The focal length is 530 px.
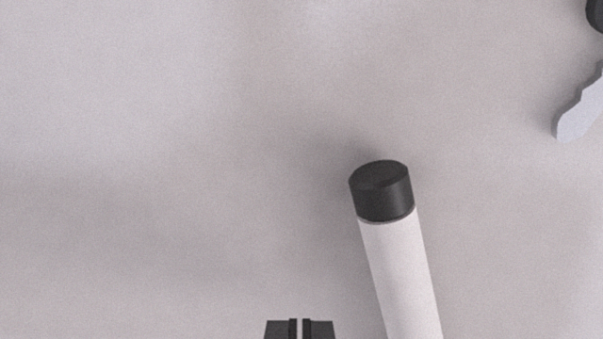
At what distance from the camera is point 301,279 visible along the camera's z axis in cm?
13.0

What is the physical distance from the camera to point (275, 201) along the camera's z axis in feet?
0.40

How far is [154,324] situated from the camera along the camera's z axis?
137 millimetres

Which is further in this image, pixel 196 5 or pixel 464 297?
pixel 464 297

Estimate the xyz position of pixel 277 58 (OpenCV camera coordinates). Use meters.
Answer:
(-0.005, -0.023, 0.109)

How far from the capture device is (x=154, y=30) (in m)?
0.11

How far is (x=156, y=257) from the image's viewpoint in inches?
5.07

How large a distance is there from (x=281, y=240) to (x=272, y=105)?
0.03 m

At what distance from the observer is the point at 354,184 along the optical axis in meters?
0.11

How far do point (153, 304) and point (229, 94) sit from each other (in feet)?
0.19

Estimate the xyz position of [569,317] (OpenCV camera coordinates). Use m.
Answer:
(0.067, 0.037, 0.133)

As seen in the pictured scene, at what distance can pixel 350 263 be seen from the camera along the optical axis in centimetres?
12.8

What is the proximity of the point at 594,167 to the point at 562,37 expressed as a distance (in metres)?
0.03

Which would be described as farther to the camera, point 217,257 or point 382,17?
point 217,257

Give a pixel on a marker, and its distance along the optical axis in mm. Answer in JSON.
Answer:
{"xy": [395, 249], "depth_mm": 112}

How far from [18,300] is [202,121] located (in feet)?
0.23

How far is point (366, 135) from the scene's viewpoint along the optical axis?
11.5cm
